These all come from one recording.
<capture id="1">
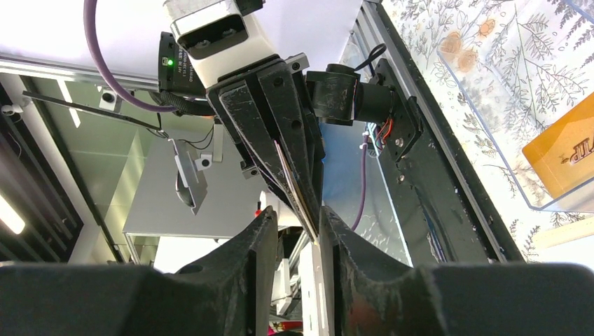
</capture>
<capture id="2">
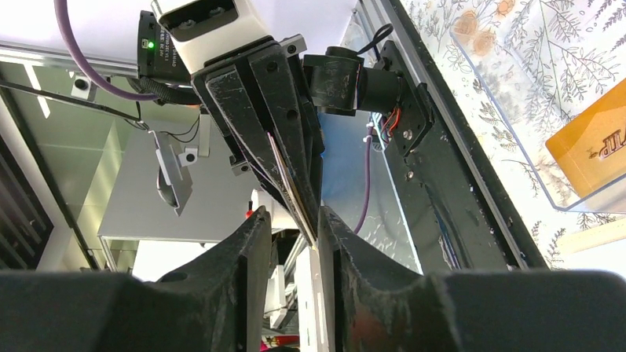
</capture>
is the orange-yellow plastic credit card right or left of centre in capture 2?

Right.

